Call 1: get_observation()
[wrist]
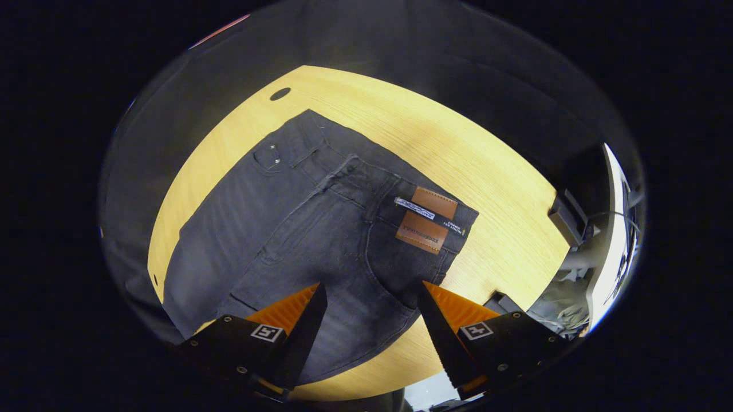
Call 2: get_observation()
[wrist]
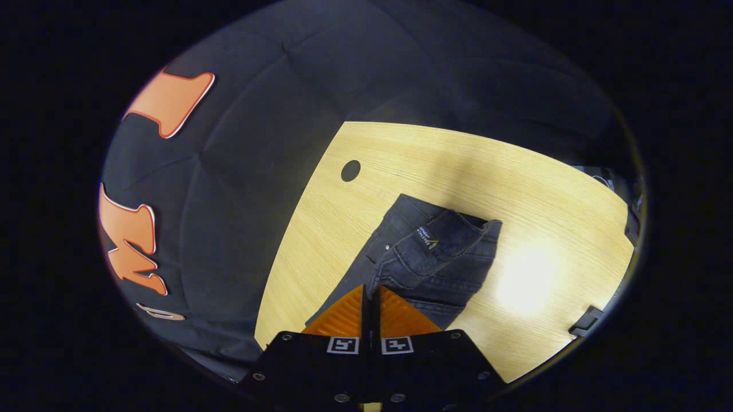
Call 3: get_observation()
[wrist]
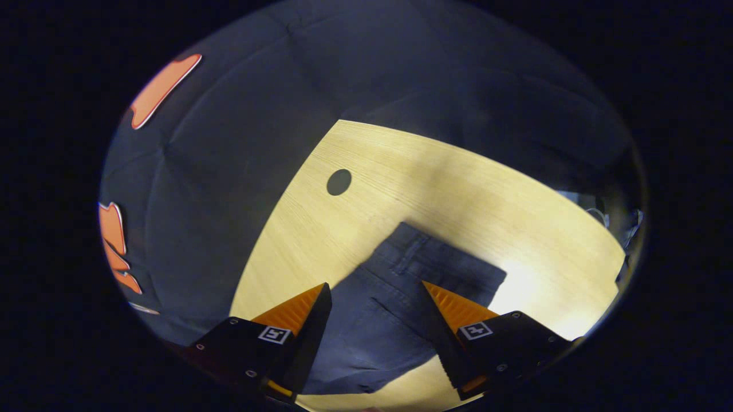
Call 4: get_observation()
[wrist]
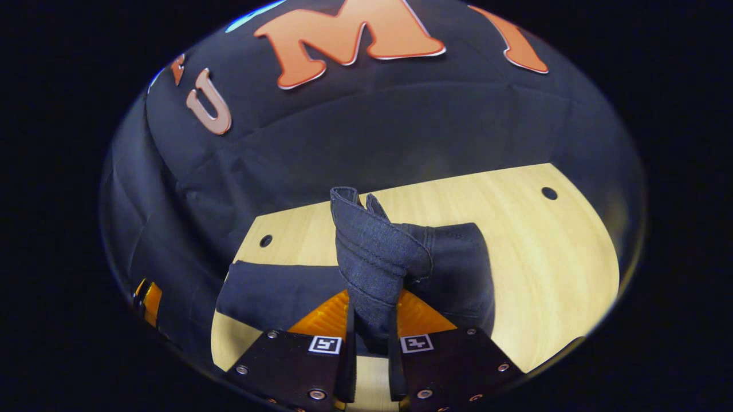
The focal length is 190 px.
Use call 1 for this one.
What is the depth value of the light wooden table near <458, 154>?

Close to 190mm.

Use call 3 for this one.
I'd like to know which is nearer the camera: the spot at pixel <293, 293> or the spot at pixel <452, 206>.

The spot at pixel <452, 206>.

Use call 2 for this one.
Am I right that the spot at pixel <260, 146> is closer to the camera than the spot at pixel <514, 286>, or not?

No

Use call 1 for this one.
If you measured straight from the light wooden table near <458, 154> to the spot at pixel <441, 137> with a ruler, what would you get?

The distance is about 35mm.

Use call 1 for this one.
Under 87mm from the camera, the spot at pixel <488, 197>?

No

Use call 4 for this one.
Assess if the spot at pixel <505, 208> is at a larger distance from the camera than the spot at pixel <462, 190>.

No

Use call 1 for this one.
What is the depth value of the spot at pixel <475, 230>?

Roughly 162mm.

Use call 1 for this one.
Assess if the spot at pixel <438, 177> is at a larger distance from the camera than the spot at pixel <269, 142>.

No

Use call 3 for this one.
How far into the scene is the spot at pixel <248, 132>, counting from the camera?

The camera is 242mm from the spot at pixel <248, 132>.

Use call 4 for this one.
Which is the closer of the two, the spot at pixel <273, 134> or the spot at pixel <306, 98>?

The spot at pixel <306, 98> is closer to the camera.

